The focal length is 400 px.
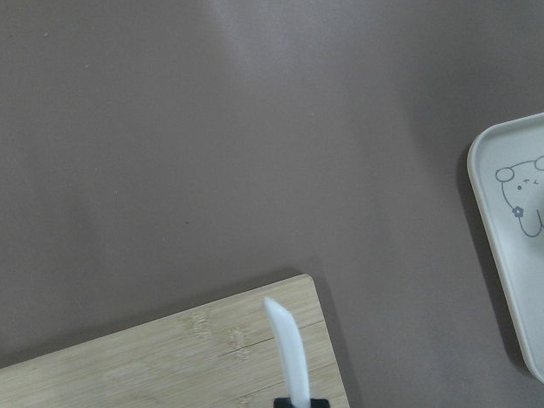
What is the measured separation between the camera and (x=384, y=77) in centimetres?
32.9

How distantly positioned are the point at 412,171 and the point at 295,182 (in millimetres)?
98

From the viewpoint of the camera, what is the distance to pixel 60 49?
0.937ft

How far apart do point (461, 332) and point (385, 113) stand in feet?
0.611

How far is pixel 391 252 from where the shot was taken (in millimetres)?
317

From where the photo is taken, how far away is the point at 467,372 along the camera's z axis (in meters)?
0.319

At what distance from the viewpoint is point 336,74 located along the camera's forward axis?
322 millimetres

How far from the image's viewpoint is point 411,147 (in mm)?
328

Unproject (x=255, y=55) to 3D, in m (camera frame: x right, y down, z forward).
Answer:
(-0.013, -0.115, 0.311)

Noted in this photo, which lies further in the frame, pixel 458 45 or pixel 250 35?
pixel 458 45

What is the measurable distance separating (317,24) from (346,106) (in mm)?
70

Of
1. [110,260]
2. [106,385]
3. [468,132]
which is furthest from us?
[468,132]

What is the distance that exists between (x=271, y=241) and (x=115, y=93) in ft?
0.509

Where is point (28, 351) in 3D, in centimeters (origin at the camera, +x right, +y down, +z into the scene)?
(-16.1, 9.7, 26.5)

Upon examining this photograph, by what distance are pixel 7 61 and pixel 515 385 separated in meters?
0.457

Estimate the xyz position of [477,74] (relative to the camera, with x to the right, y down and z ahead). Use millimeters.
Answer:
(177, -111, 346)

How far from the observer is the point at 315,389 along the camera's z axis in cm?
27.9

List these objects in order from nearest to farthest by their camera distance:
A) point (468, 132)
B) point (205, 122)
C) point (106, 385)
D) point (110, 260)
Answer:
point (106, 385) < point (110, 260) < point (205, 122) < point (468, 132)

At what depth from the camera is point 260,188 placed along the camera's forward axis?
303mm

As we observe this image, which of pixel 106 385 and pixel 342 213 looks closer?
pixel 106 385

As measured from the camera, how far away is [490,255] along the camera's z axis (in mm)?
332

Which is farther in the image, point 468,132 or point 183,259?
point 468,132

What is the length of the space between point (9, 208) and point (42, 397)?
124mm
